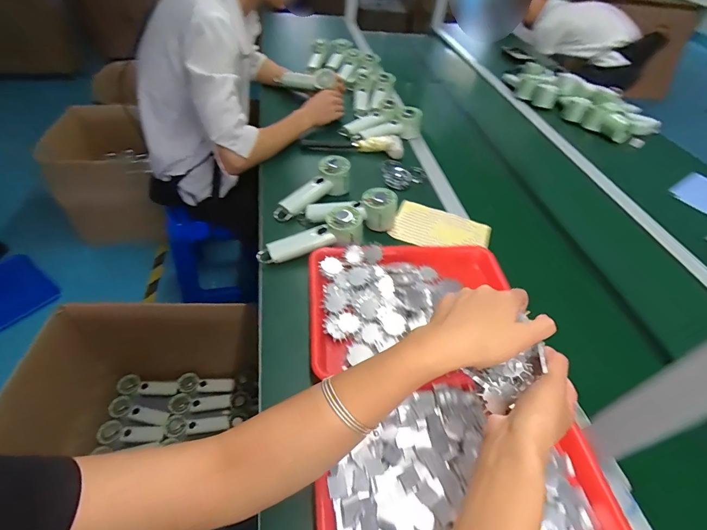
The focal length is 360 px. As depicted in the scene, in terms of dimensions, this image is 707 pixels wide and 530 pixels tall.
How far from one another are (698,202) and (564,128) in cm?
44.6

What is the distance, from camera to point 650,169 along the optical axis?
1.077 m

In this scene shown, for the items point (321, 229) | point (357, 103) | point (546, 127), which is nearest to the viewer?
point (321, 229)

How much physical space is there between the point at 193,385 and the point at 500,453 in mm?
1055

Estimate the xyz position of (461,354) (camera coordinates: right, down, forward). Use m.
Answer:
(0.096, 0.079, 0.318)

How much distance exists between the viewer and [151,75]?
755 mm

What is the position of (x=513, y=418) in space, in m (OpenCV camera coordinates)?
(0.140, 0.134, 0.313)

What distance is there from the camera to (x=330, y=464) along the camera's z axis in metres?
0.320

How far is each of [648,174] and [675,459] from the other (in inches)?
33.77

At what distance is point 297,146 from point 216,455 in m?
0.708

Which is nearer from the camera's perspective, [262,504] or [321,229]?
[262,504]

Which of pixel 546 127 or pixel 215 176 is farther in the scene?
pixel 546 127

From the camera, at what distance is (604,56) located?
163.8 centimetres

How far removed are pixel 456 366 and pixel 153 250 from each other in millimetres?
1419

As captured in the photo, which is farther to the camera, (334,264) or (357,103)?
(357,103)

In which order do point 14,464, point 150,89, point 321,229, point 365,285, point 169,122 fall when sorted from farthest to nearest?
point 169,122 > point 150,89 > point 321,229 > point 365,285 > point 14,464

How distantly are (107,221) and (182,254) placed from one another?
31.9cm

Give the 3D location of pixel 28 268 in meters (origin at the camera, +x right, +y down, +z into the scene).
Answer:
(-1.162, 0.013, 1.282)

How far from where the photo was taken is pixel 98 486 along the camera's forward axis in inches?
9.65

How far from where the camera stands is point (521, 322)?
0.334 metres

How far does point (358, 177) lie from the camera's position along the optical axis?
918mm

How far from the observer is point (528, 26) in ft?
5.794

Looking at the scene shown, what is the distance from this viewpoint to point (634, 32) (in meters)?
1.753
